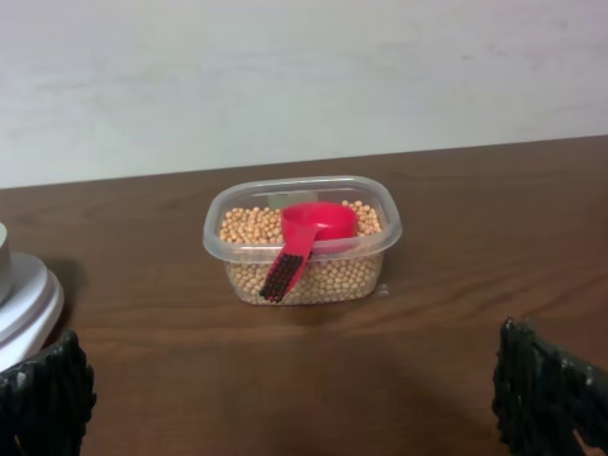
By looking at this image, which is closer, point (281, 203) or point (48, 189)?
point (281, 203)

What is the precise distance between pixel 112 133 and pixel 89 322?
1.041 ft

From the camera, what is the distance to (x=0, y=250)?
30.0cm

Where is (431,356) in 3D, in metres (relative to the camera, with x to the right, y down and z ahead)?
(0.091, 0.092, 0.300)

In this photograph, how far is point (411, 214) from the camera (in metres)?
0.472

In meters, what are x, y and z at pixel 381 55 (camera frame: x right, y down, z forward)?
(0.104, -0.231, 0.552)

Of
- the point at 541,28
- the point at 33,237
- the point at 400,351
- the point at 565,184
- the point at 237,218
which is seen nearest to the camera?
the point at 400,351

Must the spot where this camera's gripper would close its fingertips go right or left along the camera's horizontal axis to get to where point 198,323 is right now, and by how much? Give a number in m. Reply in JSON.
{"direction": "left", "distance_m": 0.083}

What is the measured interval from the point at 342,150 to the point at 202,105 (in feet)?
0.696

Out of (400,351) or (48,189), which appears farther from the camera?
(48,189)

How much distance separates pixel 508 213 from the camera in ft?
1.527

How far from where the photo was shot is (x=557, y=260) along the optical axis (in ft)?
1.279

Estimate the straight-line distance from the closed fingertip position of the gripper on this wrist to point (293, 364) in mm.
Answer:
215

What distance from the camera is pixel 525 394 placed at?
8.0 cm

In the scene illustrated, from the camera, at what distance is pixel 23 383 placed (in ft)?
0.243

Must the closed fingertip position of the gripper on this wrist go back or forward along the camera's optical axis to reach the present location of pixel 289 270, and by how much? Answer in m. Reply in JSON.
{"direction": "forward", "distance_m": 0.162}

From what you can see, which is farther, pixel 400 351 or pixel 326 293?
pixel 326 293

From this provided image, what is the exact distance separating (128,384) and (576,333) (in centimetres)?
33.1

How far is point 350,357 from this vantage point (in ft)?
0.995

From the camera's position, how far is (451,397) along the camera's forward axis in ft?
0.890

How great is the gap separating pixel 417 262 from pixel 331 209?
4.09 inches

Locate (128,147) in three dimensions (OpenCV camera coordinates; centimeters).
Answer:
(-25.2, -11.5, 57.6)

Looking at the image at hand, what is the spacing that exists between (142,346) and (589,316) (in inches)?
13.78

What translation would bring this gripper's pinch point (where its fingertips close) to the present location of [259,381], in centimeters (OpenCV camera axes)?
(-2.7, 7.4, 19.4)

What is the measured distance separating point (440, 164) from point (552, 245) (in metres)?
0.214

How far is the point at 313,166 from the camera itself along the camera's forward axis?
1.970ft

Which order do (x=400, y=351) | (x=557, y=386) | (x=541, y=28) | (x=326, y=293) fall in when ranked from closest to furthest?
(x=557, y=386) < (x=400, y=351) < (x=326, y=293) < (x=541, y=28)
